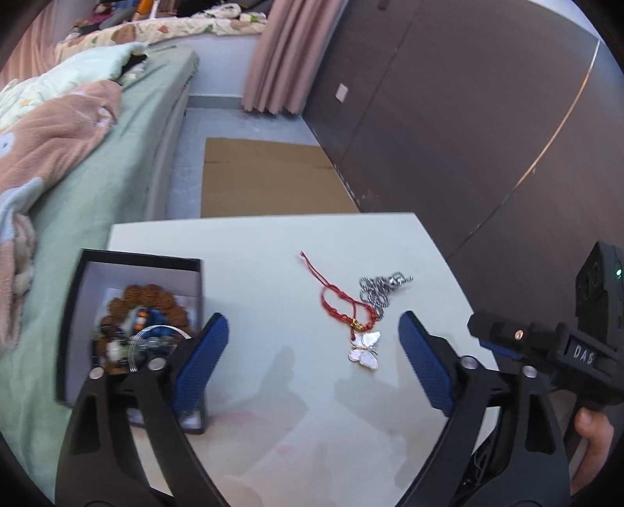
Distance, the point at 188,153 to the white butterfly pendant near 365,345, in cm? Reply in plain English. I'd say 116.2 cm.
how much behind the pale table near 273,390 is the dark wall near 468,117
I need it in cm. Reply in plain English. It's 38.1 cm farther away.
From the camera's point of view, how much farther is the point at 308,79 than the point at 318,413, in cm? Reply in plain English. 112.9 cm farther.
Which is further into the scene, the point at 297,309 or the point at 246,120? Reply in plain English. The point at 246,120 is further away.
How far is the pale table near 273,390 to the point at 308,79, in cm? Reply in plain English. About 167.8 cm.
Range to the white butterfly pendant near 365,345, in cm? Reply in plain English. About 22.0 cm.
